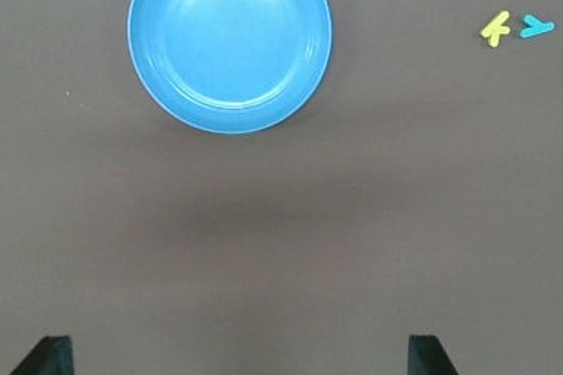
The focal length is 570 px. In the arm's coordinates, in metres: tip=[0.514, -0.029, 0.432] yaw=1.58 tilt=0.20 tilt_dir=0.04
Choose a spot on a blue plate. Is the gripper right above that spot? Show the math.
Blue plate: at (230, 32)
Where the gripper would land: (265, 75)
Gap right in the image ≈ -0.034 m
Gap up in the image ≈ 0.044 m
Image right, in the arm's axes = (cos(yaw), sin(yaw)) = (cos(1.58), sin(1.58)) = (-0.009, 1.000)
Image up, in the arm's axes = (-sin(yaw), cos(yaw)) = (-1.000, -0.009)
Move = gap right × image right + gap up × image up = -0.034 × (-0.009, 1.000) + 0.044 × (-1.000, -0.009) = (-0.044, -0.034) m
Target = tip + move = (0.514, -0.029) + (-0.044, -0.034) = (0.470, -0.063) m
Distance to move = √((-0.044)² + (-0.034)²) = 0.056 m
Lined up (within 0.02 m)? 0.056 ≥ 0.02, so no
